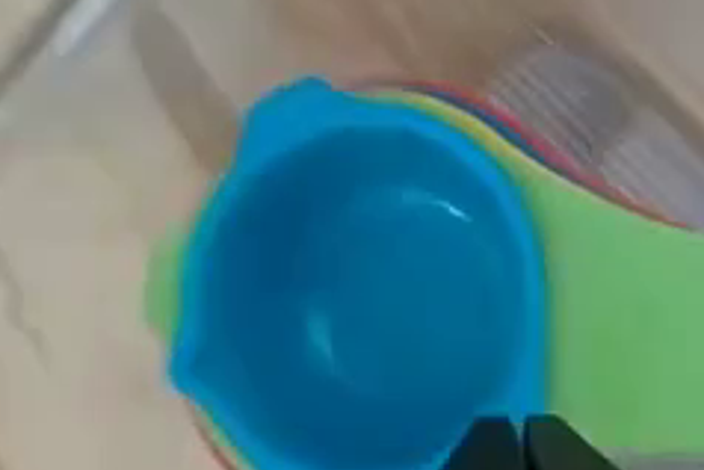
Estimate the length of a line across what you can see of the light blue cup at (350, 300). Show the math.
Actual size ≈ 6.7 cm
Opposite edges: (216, 422), (499, 166)
Size in the image = √((499 - 216)² + (422 - 166)²) = 382 px
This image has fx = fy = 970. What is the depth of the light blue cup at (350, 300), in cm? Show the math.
Distance = focal length × actual size / size in the image = 970 × 6.7 / 382 = 17.0 cm
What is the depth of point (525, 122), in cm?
22.6
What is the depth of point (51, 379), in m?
0.272
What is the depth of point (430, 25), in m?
0.235
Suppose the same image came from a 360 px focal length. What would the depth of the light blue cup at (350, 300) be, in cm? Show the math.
Distance = focal length × actual size / size in the image = 360 × 6.7 / 382 = 6.3 cm
